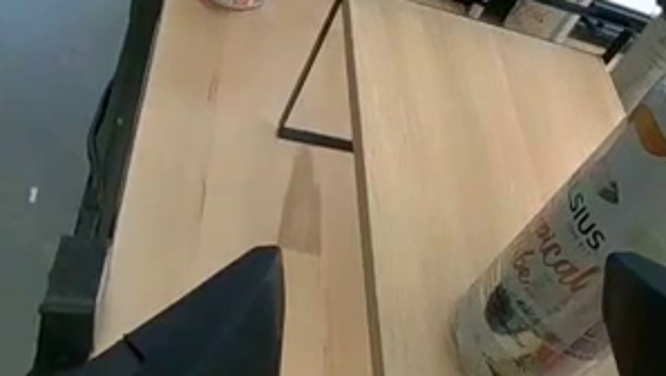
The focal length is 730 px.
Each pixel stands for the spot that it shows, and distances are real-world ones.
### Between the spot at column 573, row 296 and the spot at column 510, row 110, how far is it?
It comes to 20.5 centimeters.

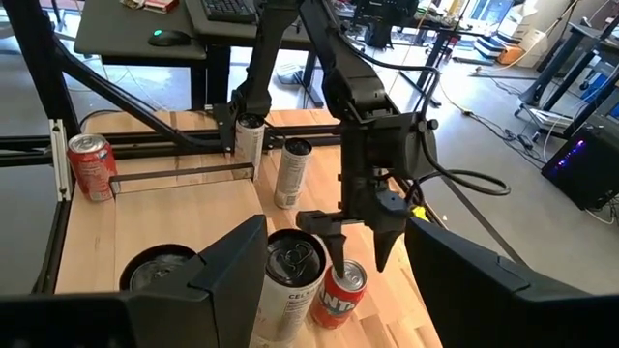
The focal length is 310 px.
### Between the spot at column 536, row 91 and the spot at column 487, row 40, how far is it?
It comes to 183.2 centimeters.

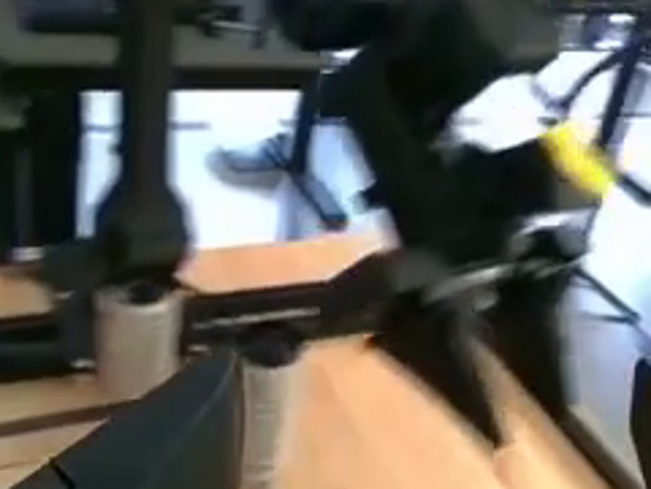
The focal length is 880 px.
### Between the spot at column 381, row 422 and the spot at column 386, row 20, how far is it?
It comes to 47.5 centimeters.

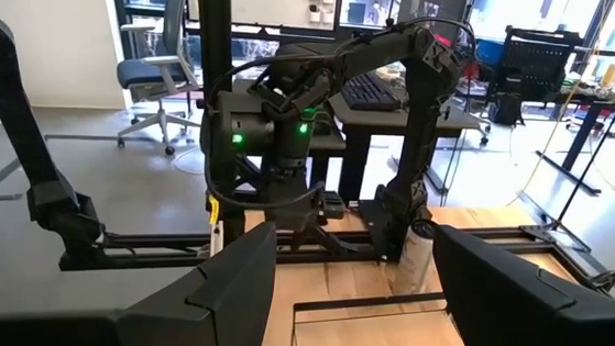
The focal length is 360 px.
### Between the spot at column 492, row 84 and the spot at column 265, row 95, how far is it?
It comes to 230.1 centimeters.

